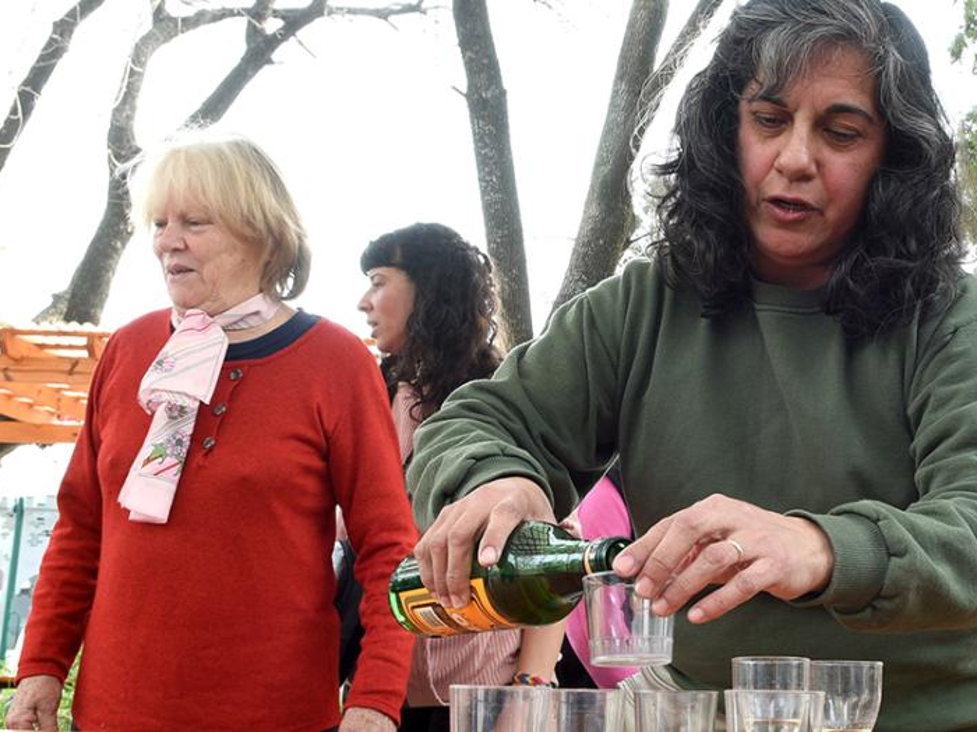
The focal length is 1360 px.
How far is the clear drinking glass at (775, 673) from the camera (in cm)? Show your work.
Opposite edges: (731, 673), (808, 673)
Physical size ≈ 6.2 cm
Size in pixels = 808 - 731 = 77 px
Depth = focal length × physical size / size in pixels = 1360 × 6.2 / 77 = 109.5 cm
